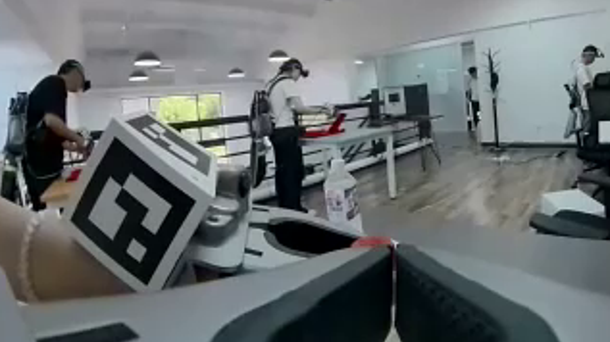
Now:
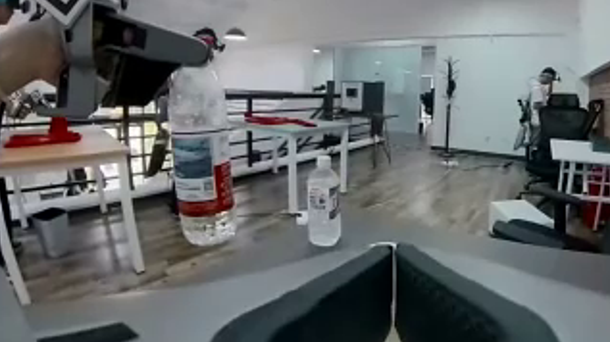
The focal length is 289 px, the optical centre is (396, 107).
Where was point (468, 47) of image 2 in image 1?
[507, 36]
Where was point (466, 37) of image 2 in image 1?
[504, 27]
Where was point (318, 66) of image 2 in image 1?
[362, 76]
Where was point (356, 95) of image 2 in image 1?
[399, 99]
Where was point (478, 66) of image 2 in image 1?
[518, 55]
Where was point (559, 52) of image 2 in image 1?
[601, 29]
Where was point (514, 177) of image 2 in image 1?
[569, 166]
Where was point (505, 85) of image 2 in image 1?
[548, 71]
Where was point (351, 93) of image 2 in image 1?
[393, 98]
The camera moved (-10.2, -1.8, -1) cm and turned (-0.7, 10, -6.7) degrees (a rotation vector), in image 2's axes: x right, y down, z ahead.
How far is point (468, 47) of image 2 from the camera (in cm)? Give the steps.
In image 1: (507, 36)
Lens distortion: small
Corrected for the turn = (507, 36) rotated by (0.7, -10, 6.7) degrees = (460, 46)
Parallax in x = 460 - 468 = -8 px, too small to triangulate
Depth by eye: about 507.2 cm
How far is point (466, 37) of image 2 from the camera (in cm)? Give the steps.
In image 1: (504, 27)
Lens distortion: small
Corrected for the turn = (504, 27) rotated by (0.7, -10, 6.7) degrees = (458, 37)
Parallax in x = 458 - 466 = -8 px, too small to triangulate
Depth by eye: about 509.0 cm
